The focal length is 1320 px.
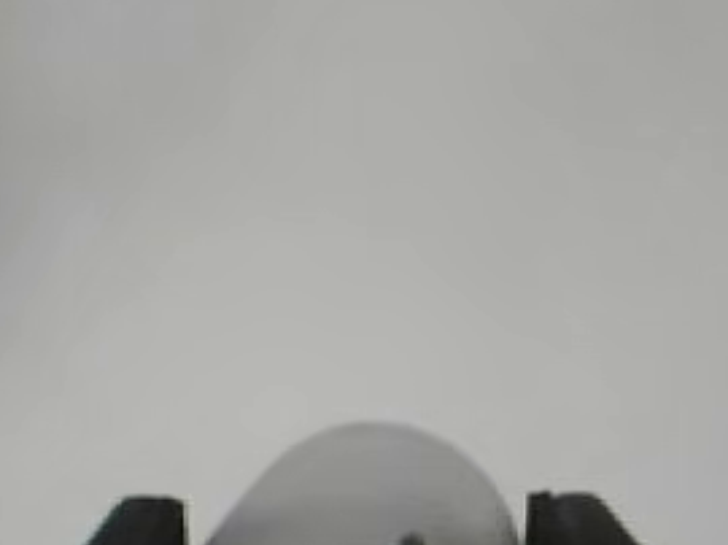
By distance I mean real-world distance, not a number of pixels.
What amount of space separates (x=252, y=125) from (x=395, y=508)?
6.61 inches

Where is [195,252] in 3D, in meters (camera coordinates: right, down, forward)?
(-0.035, -0.004, 0.272)

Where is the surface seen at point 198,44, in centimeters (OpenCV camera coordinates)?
(-3.3, -4.5, 26.6)

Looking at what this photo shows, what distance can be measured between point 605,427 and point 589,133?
0.059 meters

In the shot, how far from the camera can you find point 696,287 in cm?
25.8

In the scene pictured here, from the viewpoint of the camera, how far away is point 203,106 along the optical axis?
26.8 centimetres

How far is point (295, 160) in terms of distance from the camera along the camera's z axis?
26.7 cm

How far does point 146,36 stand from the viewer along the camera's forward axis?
0.267m

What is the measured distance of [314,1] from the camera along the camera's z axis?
0.261 metres

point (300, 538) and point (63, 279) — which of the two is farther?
point (63, 279)

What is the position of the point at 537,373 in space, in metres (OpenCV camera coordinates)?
(0.035, 0.020, 0.266)

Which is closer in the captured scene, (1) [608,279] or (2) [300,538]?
(2) [300,538]

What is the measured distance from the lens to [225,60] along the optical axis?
26.6 cm

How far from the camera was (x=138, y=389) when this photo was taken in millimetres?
279

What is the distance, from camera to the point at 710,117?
0.254 m

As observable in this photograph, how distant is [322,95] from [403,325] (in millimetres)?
49

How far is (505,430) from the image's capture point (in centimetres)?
26.8

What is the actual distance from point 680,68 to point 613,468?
0.262 ft

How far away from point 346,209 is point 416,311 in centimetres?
2.5
